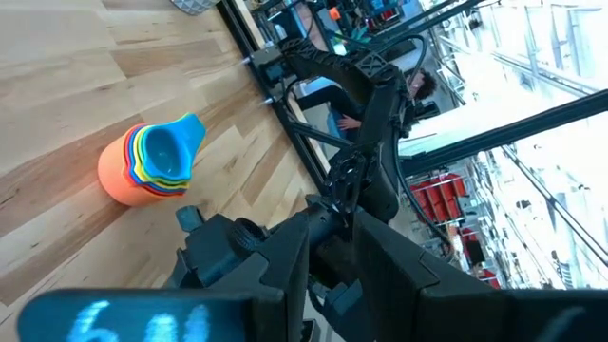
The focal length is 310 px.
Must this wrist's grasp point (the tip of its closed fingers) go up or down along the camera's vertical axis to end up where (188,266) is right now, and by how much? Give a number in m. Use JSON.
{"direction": "down", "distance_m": 0.061}

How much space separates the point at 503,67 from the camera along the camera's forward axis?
15.092 ft

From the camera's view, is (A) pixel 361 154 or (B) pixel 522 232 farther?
(B) pixel 522 232

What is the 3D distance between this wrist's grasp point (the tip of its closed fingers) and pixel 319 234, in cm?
16.4

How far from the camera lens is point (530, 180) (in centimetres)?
437.5

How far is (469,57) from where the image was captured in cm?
479.4

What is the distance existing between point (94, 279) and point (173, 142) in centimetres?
15.4

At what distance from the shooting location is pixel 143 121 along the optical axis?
0.403 m

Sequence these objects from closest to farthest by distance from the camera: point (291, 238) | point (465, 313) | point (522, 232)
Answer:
point (465, 313) → point (291, 238) → point (522, 232)

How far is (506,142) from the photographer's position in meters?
0.701

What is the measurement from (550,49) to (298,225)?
5422 millimetres

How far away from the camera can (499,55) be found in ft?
15.381

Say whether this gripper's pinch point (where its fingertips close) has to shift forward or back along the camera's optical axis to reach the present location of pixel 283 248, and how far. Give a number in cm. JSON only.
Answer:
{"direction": "back", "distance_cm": 3.4}

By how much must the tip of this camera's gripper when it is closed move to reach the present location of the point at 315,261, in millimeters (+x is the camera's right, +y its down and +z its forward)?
(-2, 56, 151)

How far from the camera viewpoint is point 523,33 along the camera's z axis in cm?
435.6

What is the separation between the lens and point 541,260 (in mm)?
4465

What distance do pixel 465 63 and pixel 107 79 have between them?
18.038ft

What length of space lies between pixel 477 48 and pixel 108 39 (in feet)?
18.098

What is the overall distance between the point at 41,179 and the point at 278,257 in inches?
12.26

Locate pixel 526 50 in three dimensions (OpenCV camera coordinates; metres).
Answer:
(3.154, -1.752, 4.349)

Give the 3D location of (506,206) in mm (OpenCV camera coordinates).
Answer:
(2979, 492, 4528)

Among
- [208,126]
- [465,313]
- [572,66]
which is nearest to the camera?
[465,313]

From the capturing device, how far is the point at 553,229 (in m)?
4.320

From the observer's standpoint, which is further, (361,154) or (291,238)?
(361,154)

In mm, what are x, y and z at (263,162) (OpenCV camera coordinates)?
(-88, -22, 645)

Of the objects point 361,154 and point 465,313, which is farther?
point 361,154

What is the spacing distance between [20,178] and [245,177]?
33.4 cm
